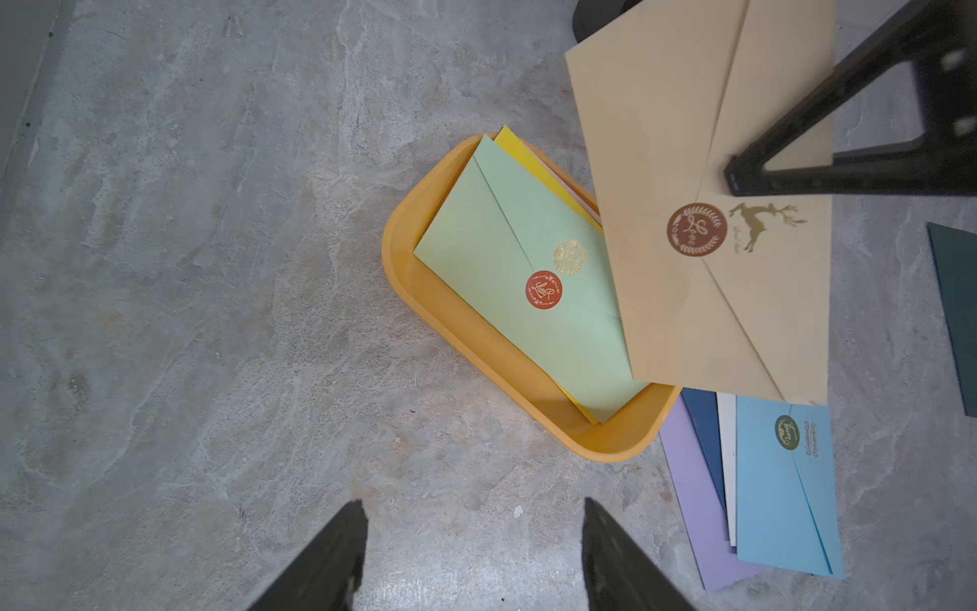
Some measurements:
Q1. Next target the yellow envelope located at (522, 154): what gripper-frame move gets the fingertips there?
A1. 0.036 m right, 0.074 m up and 0.226 m forward in the gripper frame.

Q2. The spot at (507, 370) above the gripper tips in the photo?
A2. Yes.

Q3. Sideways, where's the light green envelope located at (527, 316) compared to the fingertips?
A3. About 0.044 m right, I think.

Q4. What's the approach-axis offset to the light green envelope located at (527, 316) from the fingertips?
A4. Something like 0.197 m.

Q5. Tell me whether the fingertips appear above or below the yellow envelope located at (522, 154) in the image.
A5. In the image, the fingertips are below the yellow envelope located at (522, 154).

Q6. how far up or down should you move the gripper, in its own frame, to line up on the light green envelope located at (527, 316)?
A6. For the arm to point straight at the light green envelope located at (527, 316), its up/down shift in the gripper's own frame is 0.043 m down.

